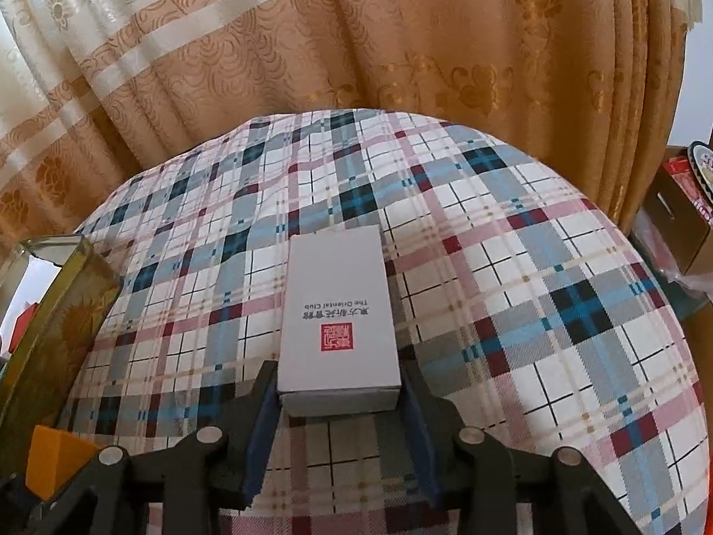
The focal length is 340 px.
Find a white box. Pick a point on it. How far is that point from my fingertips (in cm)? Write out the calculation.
Where the fingertips would meet: pixel (340, 376), depth: about 12.9 cm
White box: pixel (336, 311), depth: about 11.6 cm
Ahead = object depth - fingertip depth = 11.6 - 12.9 = -1.3 cm
Right of the fingertips: about -0.1 cm
Down from the fingertips: about -2.7 cm
Distance = sqrt(ahead^2 + right^2 + down^2) = sqrt((-1.3)^2 + (-0.1)^2 + (-2.7)^2) = 3.0 cm
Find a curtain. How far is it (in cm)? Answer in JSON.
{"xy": [334, 12], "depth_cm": 29.2}
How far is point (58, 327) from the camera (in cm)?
16.9
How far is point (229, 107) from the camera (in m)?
0.345
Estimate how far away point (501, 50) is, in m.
0.341
